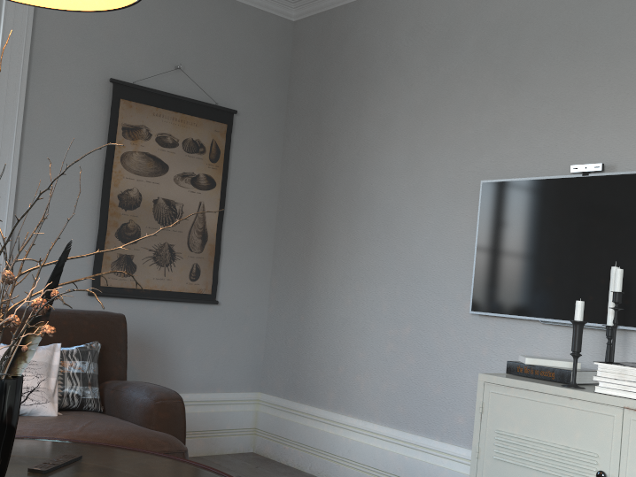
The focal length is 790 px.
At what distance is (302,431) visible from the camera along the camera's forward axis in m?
4.35

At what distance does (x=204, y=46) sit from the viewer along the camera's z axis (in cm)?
450

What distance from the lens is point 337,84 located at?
4.52m

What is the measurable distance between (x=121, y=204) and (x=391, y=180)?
1.42 metres

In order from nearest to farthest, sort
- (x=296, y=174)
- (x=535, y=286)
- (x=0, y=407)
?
(x=0, y=407)
(x=535, y=286)
(x=296, y=174)

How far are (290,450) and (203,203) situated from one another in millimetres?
1491

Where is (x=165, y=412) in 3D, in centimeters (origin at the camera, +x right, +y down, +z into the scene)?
(-60, 68, 305)

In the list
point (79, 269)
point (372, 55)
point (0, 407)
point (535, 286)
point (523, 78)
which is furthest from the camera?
point (372, 55)

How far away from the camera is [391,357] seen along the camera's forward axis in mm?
3957

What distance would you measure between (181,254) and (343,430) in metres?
1.31

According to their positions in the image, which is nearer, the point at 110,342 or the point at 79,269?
the point at 110,342

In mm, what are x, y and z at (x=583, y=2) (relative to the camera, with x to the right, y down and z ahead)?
(1111, -990, 3346)

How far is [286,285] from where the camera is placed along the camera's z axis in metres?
4.68

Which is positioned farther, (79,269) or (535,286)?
(79,269)

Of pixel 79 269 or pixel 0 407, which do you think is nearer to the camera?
pixel 0 407

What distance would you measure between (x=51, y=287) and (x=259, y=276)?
9.77 ft

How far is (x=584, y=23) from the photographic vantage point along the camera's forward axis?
131 inches

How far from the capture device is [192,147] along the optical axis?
174 inches

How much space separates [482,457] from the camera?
2836 millimetres

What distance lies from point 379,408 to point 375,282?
25.5 inches

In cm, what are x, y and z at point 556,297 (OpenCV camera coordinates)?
(98, 24, 323)

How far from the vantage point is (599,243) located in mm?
3114

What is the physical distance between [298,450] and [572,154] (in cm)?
221
